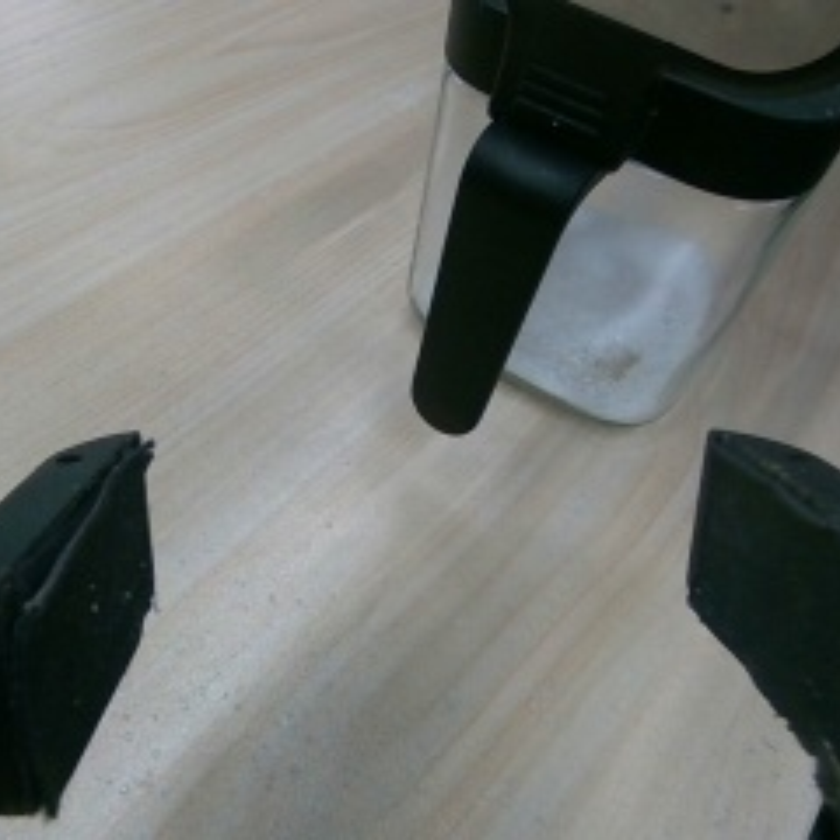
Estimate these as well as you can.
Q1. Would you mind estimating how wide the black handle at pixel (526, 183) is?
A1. 0.016 meters.

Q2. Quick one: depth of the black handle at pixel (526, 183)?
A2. 0.114 meters.

